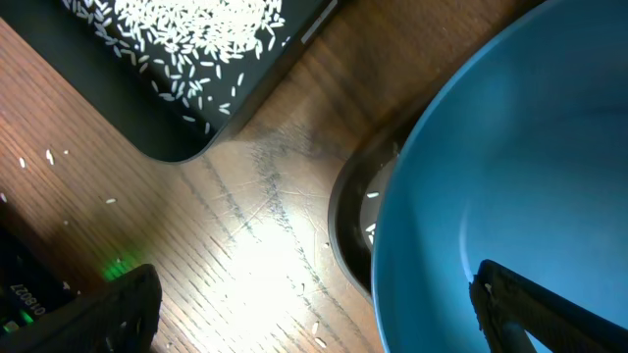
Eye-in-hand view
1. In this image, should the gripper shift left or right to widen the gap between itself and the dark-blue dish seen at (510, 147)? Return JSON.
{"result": "left"}
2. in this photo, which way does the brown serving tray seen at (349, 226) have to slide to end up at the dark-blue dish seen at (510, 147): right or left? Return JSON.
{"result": "right"}
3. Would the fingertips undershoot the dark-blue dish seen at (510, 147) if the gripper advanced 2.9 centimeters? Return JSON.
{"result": true}
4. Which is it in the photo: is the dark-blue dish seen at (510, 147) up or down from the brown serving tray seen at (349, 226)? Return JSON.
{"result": "up"}
